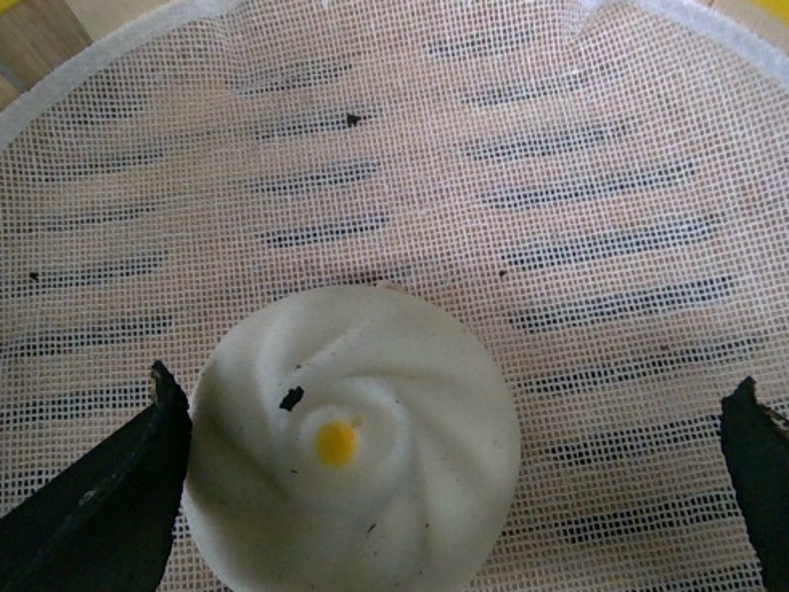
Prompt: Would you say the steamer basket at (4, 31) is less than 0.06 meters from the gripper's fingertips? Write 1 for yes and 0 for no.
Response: 0

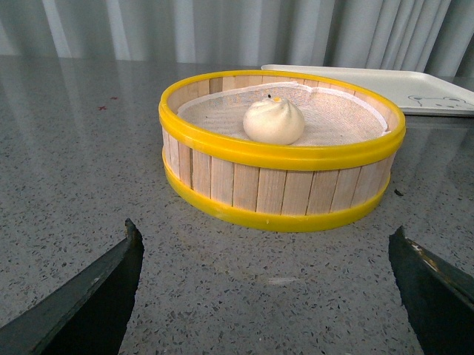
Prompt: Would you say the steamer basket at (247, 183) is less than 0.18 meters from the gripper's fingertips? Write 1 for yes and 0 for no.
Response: 1

